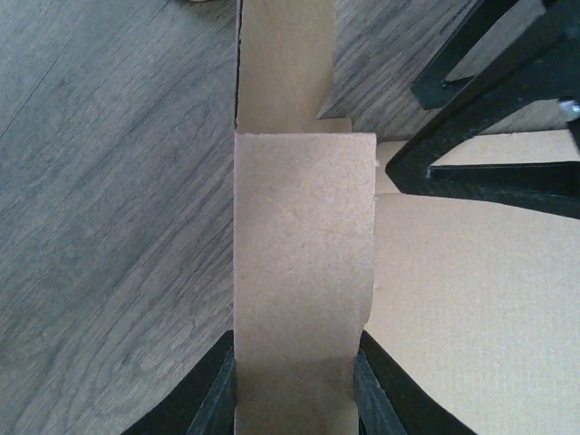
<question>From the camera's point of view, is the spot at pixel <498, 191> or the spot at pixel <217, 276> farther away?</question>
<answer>the spot at pixel <217, 276></answer>
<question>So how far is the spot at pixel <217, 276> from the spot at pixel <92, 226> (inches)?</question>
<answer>approx. 3.6 in</answer>
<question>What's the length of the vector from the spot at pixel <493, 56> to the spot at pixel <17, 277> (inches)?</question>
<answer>approx. 13.0 in</answer>
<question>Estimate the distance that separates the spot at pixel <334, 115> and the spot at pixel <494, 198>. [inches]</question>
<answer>approx. 4.3 in</answer>
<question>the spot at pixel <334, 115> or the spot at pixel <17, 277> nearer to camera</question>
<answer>the spot at pixel <334, 115></answer>
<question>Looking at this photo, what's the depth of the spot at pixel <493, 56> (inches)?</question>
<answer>approx. 7.5 in</answer>
